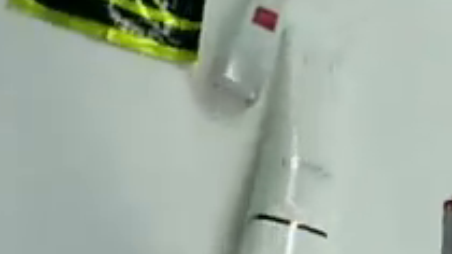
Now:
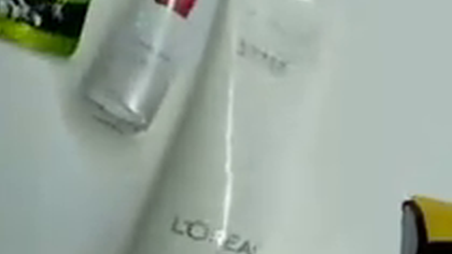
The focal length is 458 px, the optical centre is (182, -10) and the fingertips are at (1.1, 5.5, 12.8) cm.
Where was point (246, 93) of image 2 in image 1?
[310, 86]
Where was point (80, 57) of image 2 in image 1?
[201, 62]
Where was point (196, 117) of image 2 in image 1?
[280, 101]
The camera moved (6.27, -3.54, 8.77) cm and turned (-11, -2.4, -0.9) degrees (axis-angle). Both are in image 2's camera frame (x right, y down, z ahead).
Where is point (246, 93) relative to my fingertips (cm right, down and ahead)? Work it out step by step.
In image 1: (310, 86)
Lens distortion: small
With the camera's turn undone = (310, 86) rotated by (11, 2.4, 0.9) degrees = (327, -1)
Disparity in y = -1 - 93 = -94 px
Pixels from centre = -1 - (-10) = 9 px
Depth = (focal length × move down - pixels from centre × move ahead) / disparity = (458 × (-3.54) - 9 × 8.77) / (-94) = (-1621.32 - 78.93) / (-94) = -1700.25 / (-94) = 18.1 cm
Right of the camera = (x - centre x) × depth / focal length = (246 - 182) × 18.1 / 458 = 2.5 cm
Down from the camera = (y - centre y) × depth / focal length = (93 - (-10)) × 18.1 / 458 = 4.1 cm
Offset = (right, down, depth) - fingertips = (2.5, 4.1, 18.1) - (1.1, 5.5, 12.8) = (1.4, -1.4, 5.3) cm
Between the fingers? no
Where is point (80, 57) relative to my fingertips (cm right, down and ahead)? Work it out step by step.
In image 1: (201, 62)
Lens distortion: small
With the camera's turn undone = (201, 62) rotated by (11, 2.4, 0.9) degrees = (220, -26)
Disparity in x = 220 - 80 = 140 px
Pixels from centre = 220 - 182 = 38 px
Depth = (focal length × move right - pixels from centre × move ahead) / disparity = (458 × 6.27 - 38 × 8.77) / 140 = (2871.66 - 333.26) / 140 = 2538.4 / 140 = 18.1 cm
Right of the camera = (x - centre x) × depth / focal length = (80 - 182) × 18.1 / 458 = -4.0 cm
Down from the camera = (y - centre y) × depth / focal length = (57 - (-10)) × 18.1 / 458 = 2.6 cm
Offset = (right, down, depth) - fingertips = (-4.0, 2.6, 18.1) - (1.1, 5.5, 12.8) = (-5.1, -2.9, 5.3) cm
Between the fingers? no
